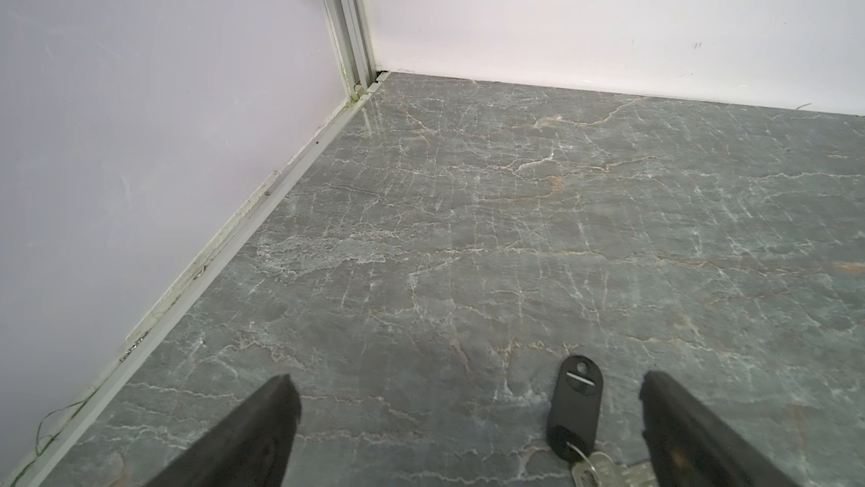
1. How far sideways must you move the gripper to be aligned with the black key tag @ 573,418? I need it in millimeters. Just the number. Use signs: + is left.
-57
2. how far till the fingertips are even with the black key tag @ 573,418
I need it in millimeters. Just the number.
46
3. For the hand to aim right at the black key tag @ 573,418, up or down according to its camera?
down
